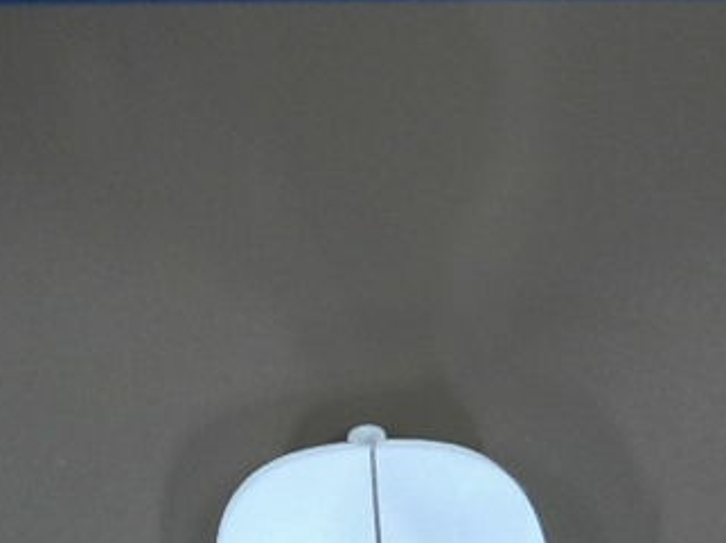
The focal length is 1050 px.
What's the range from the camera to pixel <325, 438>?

0.178 m

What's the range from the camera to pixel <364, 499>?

0.165 m

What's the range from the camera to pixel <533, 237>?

0.164 m

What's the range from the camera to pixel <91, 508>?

0.182 m

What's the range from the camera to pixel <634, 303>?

0.169 m

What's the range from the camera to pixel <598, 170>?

0.160 m

